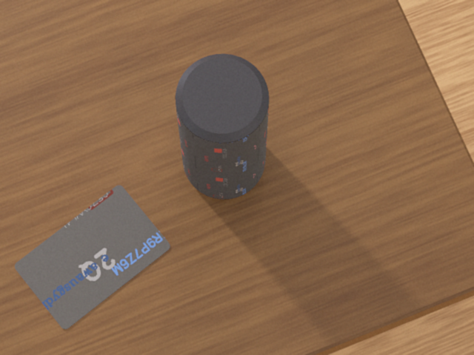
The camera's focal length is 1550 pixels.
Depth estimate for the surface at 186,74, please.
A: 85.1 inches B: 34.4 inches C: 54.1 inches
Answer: B: 34.4 inches
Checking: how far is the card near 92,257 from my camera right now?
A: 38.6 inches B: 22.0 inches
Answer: A: 38.6 inches
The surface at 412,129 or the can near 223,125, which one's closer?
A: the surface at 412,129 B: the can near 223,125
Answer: B: the can near 223,125
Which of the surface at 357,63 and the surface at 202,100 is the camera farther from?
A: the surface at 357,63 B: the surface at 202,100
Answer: A: the surface at 357,63
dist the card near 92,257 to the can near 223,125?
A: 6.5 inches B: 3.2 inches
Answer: A: 6.5 inches
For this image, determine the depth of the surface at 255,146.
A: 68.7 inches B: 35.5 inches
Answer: B: 35.5 inches
